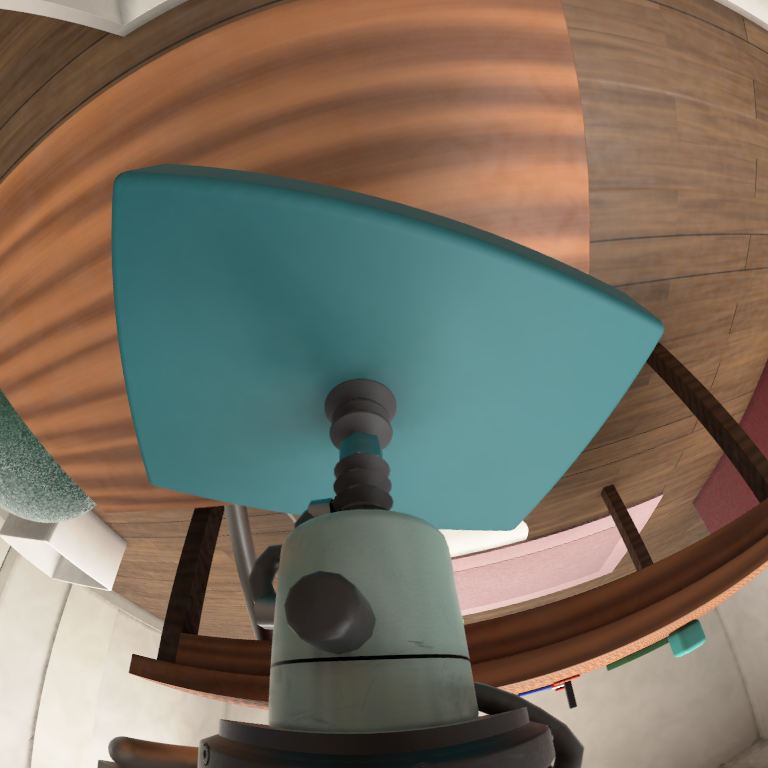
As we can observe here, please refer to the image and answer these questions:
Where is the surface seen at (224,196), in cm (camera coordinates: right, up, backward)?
(-4.1, 4.9, -7.9)

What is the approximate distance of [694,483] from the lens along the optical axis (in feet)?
5.315

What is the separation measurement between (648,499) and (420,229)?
221.6 centimetres

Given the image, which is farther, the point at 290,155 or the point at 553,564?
the point at 553,564

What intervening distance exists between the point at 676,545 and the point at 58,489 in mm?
4037

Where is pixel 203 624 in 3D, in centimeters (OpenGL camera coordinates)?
(-165.4, -220.4, -252.3)

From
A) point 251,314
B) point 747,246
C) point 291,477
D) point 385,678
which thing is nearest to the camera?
point 385,678

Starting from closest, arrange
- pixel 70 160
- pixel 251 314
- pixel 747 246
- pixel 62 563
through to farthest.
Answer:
pixel 251 314, pixel 70 160, pixel 747 246, pixel 62 563

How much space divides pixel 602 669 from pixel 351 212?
14.870ft

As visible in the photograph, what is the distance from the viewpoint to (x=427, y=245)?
9.2cm

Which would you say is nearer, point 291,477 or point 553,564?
point 291,477

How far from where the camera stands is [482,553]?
5.459 feet

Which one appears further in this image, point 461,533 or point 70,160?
point 461,533

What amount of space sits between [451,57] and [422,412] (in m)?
0.253

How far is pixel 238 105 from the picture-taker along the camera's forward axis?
0.194 metres

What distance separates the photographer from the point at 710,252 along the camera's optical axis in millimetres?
777

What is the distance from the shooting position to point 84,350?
0.301 m

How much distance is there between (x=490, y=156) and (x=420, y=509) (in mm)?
250

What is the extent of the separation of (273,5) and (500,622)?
4.138 feet

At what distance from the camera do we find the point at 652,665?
2273mm

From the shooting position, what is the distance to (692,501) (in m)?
1.778

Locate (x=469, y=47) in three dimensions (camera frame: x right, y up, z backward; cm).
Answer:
(6.2, 24.3, -17.7)

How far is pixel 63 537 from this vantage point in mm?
1144
